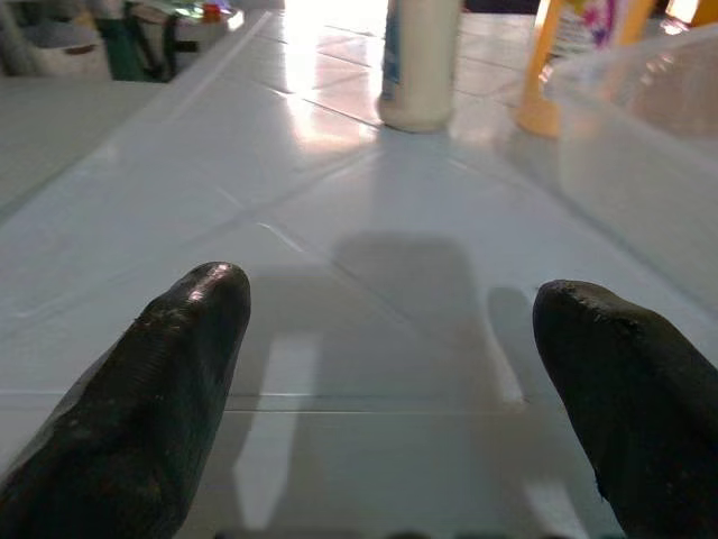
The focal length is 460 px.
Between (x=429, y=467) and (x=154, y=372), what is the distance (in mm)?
74

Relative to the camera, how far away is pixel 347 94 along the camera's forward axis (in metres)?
0.347

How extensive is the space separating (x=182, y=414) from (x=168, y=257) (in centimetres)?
12.1

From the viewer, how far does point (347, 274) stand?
0.558ft

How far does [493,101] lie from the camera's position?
344 millimetres

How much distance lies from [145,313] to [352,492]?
64 millimetres

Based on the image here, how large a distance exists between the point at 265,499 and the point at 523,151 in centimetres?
23.3

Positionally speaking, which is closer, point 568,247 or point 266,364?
point 266,364

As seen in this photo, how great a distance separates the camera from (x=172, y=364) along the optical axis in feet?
0.215

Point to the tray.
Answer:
(640, 146)

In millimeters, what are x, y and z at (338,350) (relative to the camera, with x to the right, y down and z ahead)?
(-7, 25, 139)

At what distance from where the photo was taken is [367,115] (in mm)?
311

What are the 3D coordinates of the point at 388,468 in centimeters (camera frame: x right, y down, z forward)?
(0.7, 4.8, 11.0)

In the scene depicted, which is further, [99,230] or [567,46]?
[567,46]

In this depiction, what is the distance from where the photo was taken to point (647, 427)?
0.212 feet

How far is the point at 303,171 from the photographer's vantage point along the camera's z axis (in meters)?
0.240

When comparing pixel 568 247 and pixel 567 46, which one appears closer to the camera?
pixel 568 247

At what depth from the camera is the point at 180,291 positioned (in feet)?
0.272
